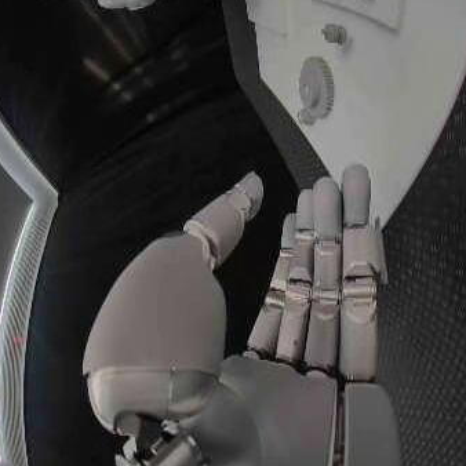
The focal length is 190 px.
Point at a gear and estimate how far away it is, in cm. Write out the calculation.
Position in the image: (315, 90)
Opposite edges: (315, 121), (318, 57)
Size in pixels = √((318 − 315)² + (121 − 57)²) = 64 px
Physical size ≈ 6.3 cm
Depth = focal length × physical size ÷ size in pixels = 190 × 6.3 ÷ 64 = 18.7 cm
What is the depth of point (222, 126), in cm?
118.8
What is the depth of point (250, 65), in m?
0.433
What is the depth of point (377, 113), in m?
0.120
